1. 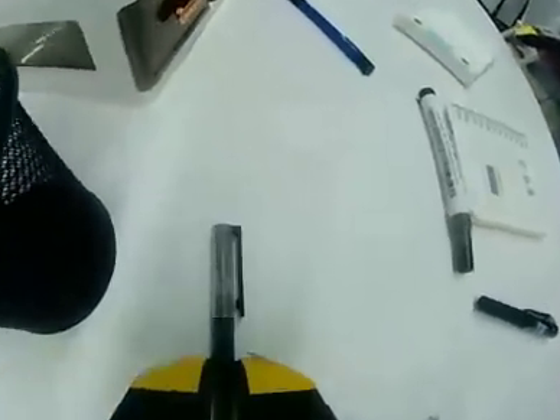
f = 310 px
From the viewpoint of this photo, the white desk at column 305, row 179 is 0.157 m away.
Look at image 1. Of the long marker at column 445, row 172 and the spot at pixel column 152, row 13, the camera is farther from the long marker at column 445, row 172.
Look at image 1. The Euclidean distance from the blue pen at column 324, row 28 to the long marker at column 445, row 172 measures 0.144 m.
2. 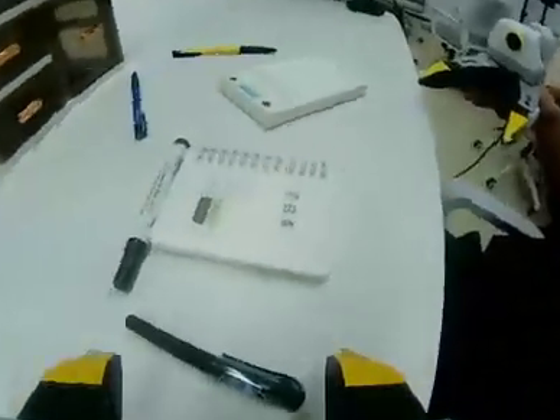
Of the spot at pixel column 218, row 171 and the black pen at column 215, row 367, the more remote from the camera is the spot at pixel column 218, row 171.
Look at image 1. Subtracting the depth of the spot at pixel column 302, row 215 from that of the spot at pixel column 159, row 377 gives -0.068 m.
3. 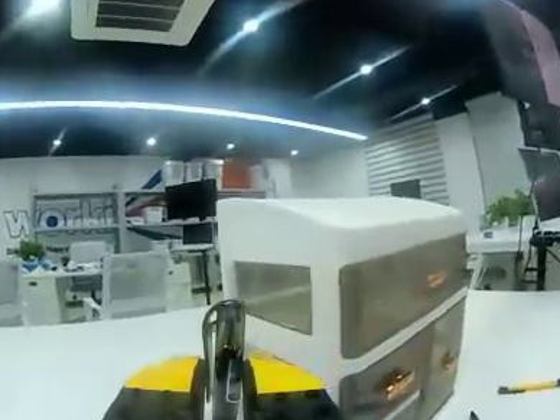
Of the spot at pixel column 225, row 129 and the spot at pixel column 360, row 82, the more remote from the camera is the spot at pixel column 225, row 129.
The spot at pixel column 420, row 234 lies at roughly 0.218 m from the camera.
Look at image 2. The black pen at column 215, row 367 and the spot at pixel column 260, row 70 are 0.291 m apart.
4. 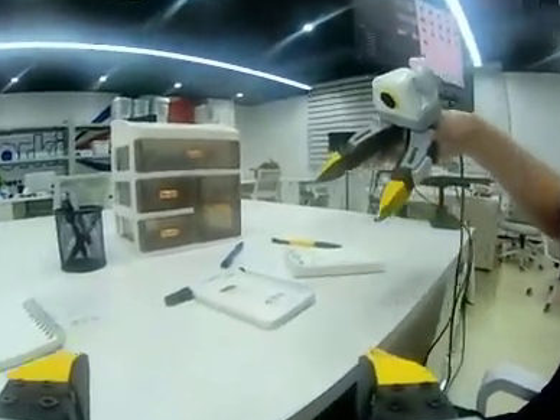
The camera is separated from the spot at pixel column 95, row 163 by 4.410 m.
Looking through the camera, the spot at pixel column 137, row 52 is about 3.410 m away.
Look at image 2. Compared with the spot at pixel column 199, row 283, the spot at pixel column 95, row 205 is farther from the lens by 0.027 m.
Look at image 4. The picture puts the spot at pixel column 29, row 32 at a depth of 2.195 m.
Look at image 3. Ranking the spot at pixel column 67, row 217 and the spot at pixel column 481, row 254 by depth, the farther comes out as the spot at pixel column 67, row 217.
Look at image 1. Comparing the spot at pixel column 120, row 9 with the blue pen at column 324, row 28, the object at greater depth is the blue pen at column 324, row 28.
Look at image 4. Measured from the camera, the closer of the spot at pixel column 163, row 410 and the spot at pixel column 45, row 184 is the spot at pixel column 163, row 410.
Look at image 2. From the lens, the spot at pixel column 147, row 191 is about 0.212 m away.
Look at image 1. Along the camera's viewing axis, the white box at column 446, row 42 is 0.228 m out.
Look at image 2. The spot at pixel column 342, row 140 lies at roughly 0.268 m from the camera.
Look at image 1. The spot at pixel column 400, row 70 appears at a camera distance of 0.214 m.
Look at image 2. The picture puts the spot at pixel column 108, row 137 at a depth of 0.249 m.
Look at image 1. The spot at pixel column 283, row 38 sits 0.203 m from the camera.
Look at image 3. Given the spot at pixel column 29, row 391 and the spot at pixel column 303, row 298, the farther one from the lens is the spot at pixel column 29, row 391.
